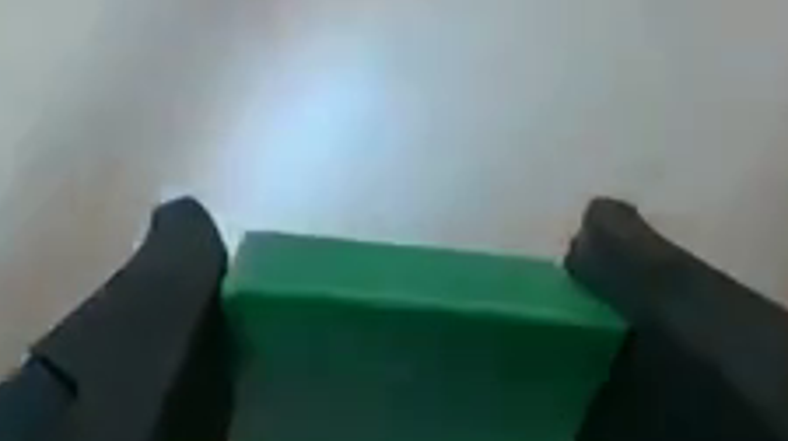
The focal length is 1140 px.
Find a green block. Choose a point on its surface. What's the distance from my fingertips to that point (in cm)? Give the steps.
Where the fingertips would meet: pixel (388, 266), depth: about 11.0 cm
Green block: pixel (425, 355), depth: about 8.9 cm
Forward = object depth - fingertip depth = 8.9 - 11.0 = -2.1 cm
Right of the fingertips: about 0.1 cm
Down from the fingertips: about 0.3 cm
Straight-line distance = sqrt(forward^2 + right^2 + down^2) = sqrt((-2.1)^2 + 0.1^2 + 0.3^2) = 2.1 cm
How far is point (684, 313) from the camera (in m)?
0.080
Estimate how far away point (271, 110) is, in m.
0.214
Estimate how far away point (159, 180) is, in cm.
21.5
